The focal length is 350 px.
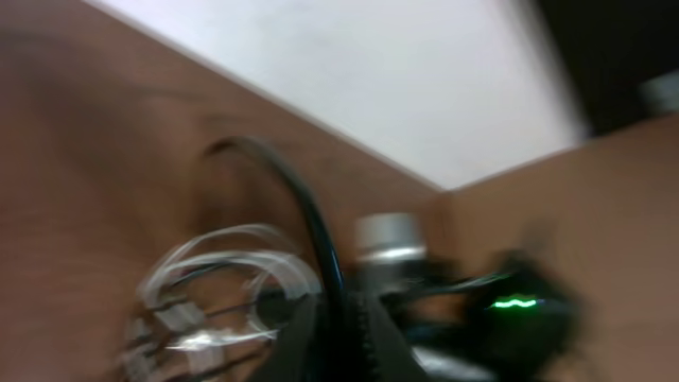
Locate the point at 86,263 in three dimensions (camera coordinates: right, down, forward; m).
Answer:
(-0.243, 0.069, 0.325)

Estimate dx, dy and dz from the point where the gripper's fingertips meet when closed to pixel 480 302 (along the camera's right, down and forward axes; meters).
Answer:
(0.096, 0.043, 0.140)

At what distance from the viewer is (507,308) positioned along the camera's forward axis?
0.221 m

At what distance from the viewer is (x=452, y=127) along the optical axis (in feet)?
2.449

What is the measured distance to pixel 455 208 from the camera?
1.026 metres

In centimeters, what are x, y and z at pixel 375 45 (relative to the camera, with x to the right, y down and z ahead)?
(4.9, -21.7, 50.9)

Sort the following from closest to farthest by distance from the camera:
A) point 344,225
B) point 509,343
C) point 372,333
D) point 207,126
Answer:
1. point 372,333
2. point 509,343
3. point 207,126
4. point 344,225

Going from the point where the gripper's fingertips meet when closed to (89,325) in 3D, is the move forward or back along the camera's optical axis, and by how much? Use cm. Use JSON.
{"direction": "forward", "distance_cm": 21.7}

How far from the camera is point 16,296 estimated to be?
281 millimetres

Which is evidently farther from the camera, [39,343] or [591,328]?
[591,328]

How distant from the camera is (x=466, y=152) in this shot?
0.859 metres

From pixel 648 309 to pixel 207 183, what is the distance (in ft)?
2.884

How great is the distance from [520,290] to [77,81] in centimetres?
46.8

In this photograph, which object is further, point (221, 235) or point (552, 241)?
point (552, 241)

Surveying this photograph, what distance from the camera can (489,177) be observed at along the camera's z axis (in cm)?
97.8

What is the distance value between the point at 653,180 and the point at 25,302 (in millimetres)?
1046

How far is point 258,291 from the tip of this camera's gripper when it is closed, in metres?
0.383

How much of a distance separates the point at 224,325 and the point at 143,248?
0.405 ft

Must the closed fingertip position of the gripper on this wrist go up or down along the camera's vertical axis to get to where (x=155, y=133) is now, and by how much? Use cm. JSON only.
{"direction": "up", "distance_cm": 10.5}

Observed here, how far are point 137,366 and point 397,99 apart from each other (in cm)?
54.4

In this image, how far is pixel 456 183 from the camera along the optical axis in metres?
1.034

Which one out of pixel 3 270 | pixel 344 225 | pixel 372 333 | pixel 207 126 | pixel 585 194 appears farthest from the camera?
pixel 585 194

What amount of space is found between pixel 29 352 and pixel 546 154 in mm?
1025

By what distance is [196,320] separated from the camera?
0.377 metres

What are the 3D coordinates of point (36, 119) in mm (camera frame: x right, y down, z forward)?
(-296, -70, 330)

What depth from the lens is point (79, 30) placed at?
15.21 inches
